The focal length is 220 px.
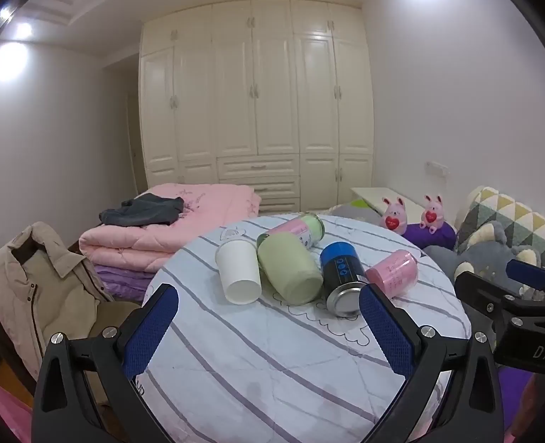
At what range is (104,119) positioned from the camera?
222.8cm

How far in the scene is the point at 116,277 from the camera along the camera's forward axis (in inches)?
35.19

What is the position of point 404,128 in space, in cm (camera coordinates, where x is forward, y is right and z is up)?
(143.1, 107.7, 75.2)

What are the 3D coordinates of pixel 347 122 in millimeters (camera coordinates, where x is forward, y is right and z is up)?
(1922, 743, 970)

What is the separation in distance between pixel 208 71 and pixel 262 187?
1.305 meters

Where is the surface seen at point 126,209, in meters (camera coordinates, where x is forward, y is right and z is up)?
(1.019, -0.805, 0.065)

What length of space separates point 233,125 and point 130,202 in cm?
122.3

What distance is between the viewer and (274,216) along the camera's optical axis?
613 millimetres

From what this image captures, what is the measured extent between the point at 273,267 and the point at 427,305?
0.252m

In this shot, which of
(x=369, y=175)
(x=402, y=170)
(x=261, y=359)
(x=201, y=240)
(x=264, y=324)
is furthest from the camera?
(x=369, y=175)

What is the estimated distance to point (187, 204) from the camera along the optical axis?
1237 millimetres

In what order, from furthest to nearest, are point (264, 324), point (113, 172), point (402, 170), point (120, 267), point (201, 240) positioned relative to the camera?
1. point (113, 172)
2. point (402, 170)
3. point (120, 267)
4. point (201, 240)
5. point (264, 324)

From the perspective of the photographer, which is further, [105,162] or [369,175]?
[105,162]

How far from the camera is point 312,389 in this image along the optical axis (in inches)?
6.81

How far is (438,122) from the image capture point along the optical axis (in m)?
1.019

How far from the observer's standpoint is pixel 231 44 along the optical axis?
1.575m

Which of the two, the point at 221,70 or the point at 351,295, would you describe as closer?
the point at 351,295

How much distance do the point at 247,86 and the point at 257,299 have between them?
2014 millimetres

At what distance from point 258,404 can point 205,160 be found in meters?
2.111

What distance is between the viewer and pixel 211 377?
187 millimetres

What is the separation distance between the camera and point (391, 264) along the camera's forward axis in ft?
0.916

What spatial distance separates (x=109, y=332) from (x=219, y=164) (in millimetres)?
2114

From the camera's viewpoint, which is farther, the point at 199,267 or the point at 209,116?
the point at 209,116
